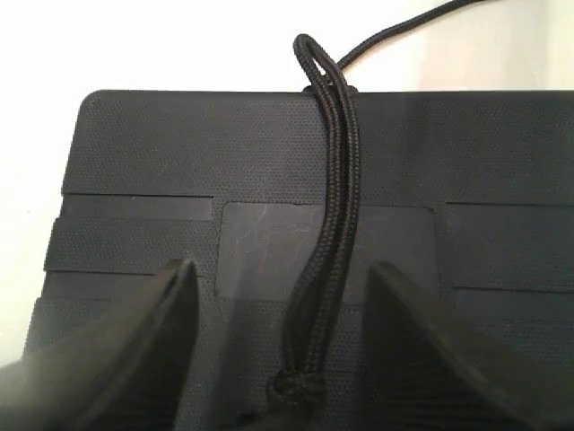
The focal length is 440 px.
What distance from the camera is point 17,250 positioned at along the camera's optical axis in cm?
29.1

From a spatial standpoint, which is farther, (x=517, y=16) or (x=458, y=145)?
(x=517, y=16)

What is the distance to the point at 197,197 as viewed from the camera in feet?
0.698

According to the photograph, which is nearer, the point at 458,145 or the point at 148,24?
the point at 458,145

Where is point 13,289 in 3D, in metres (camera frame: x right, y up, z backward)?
(-0.172, -0.059, -0.282)

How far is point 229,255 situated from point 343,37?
0.621ft

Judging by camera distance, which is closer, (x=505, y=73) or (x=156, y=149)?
(x=156, y=149)

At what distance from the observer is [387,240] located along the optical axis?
20.0cm

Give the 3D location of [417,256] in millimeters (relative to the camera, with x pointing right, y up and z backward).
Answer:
(59, -27, -196)

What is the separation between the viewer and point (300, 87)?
0.996 ft

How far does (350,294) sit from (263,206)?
57 millimetres

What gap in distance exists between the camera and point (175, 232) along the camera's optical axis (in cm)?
20.8

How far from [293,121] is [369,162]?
4.3 centimetres

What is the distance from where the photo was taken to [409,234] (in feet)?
0.655

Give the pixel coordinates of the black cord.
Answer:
(336,180)

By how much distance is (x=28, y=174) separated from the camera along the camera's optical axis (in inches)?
12.14

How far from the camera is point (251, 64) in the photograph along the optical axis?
1.033ft

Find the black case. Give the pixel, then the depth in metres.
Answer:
(161, 153), 0.222 metres

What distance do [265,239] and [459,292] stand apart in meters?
0.087
